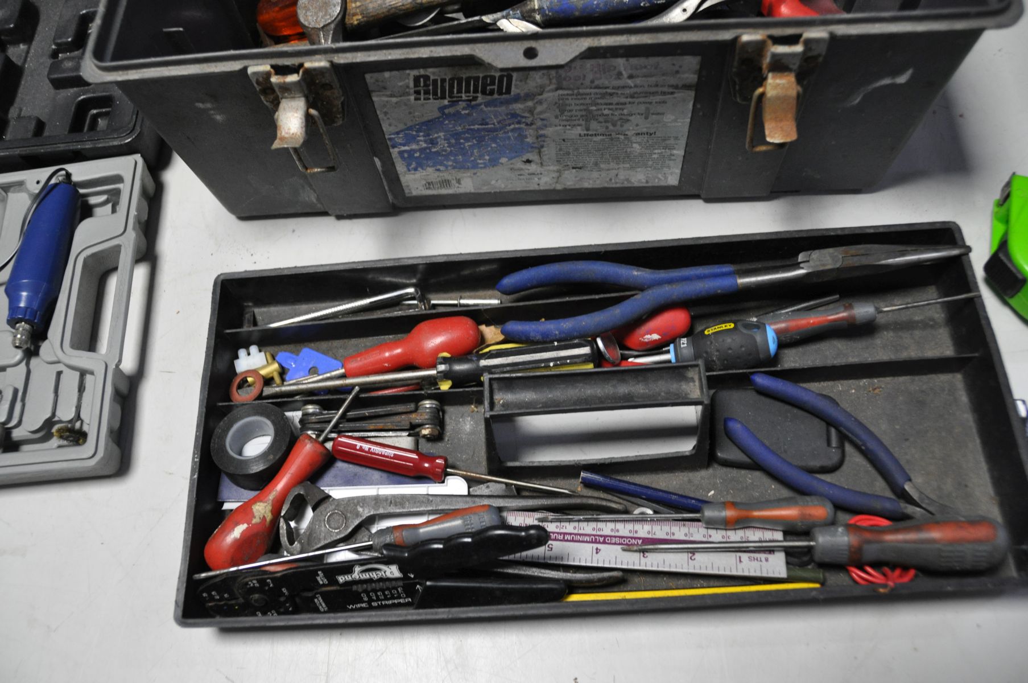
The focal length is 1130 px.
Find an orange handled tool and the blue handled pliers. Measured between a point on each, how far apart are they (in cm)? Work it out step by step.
Orange handled tool: at (737, 514), depth ≈ 60.8 cm
Blue handled pliers: at (694, 282), depth ≈ 66.1 cm
Offset across the image ≈ 12.9 cm
Depth offset = 66.1 - 60.8 = 5.3 cm
Distance = sqrt(offset across the image^2 + depth offset^2) = sqrt(12.9^2 + 5.3^2) = 13.9 cm
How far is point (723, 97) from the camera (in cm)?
63.9
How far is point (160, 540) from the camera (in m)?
0.68
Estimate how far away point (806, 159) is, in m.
0.69
